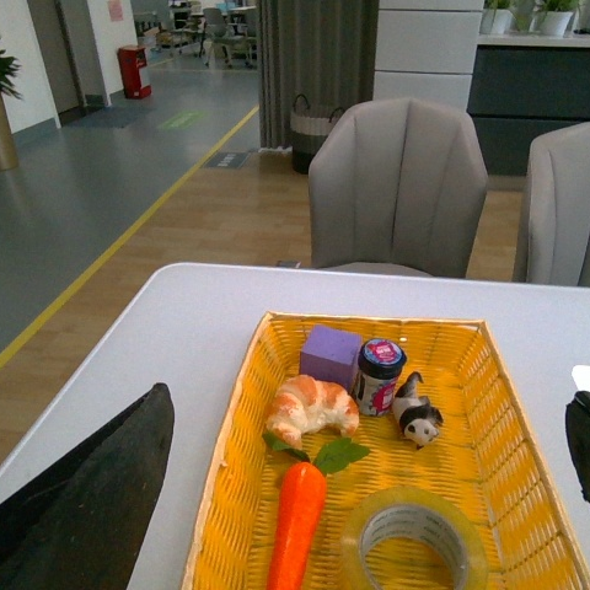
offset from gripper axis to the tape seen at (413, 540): 7.2 cm right, 31.8 cm down.
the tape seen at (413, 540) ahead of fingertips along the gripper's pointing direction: 18.3 cm.
